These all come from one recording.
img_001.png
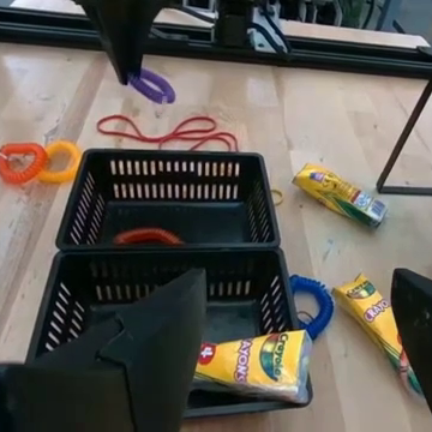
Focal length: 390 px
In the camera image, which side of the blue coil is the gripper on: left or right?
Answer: left
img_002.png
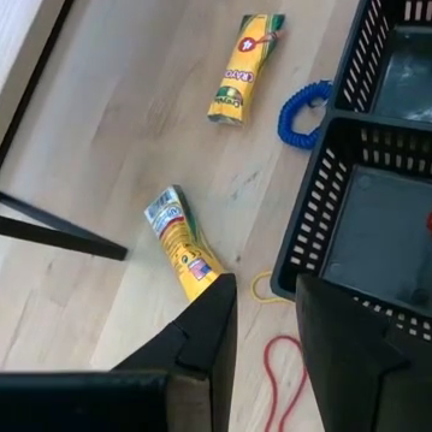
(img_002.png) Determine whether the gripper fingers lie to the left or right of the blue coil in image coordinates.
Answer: left
